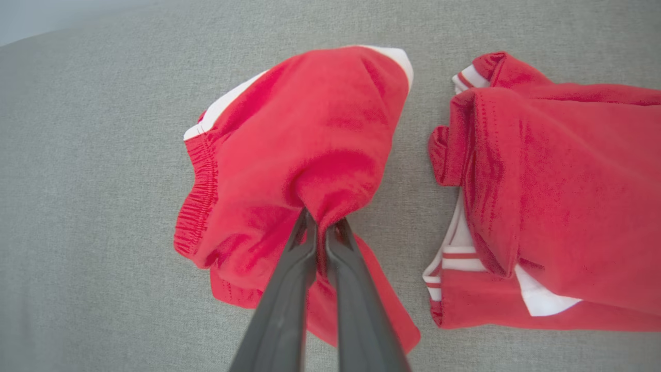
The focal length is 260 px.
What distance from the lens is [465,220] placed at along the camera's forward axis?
15.9cm

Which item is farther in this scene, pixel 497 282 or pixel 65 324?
pixel 65 324

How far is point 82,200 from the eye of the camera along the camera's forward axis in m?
0.23

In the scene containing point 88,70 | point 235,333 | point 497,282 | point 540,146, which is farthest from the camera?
point 88,70

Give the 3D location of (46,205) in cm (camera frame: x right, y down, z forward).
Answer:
(-28.2, 2.0, 23.8)

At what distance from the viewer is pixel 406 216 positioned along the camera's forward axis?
0.17m

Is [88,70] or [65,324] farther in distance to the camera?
[88,70]

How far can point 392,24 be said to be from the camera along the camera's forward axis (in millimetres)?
206

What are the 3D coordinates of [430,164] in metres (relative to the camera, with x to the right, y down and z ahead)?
(0.071, -0.014, 0.177)

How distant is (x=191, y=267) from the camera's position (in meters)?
0.20

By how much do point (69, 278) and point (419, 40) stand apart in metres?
0.37

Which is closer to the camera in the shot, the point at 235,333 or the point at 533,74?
the point at 533,74

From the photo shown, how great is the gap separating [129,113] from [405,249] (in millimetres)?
269

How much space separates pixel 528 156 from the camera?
0.13 m

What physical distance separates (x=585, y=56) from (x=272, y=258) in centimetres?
26.1

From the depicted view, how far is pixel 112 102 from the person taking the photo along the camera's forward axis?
0.784 feet

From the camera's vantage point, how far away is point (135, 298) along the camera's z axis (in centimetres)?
20.7

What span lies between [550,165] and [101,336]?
1.168ft

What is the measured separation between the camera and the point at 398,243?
0.17 meters

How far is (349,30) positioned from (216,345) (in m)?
0.28

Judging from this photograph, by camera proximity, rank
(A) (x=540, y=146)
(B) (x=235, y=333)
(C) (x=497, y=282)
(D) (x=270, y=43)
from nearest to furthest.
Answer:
(A) (x=540, y=146) → (C) (x=497, y=282) → (B) (x=235, y=333) → (D) (x=270, y=43)

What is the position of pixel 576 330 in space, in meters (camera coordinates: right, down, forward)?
(0.157, 0.093, 0.152)

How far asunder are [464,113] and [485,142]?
27 millimetres
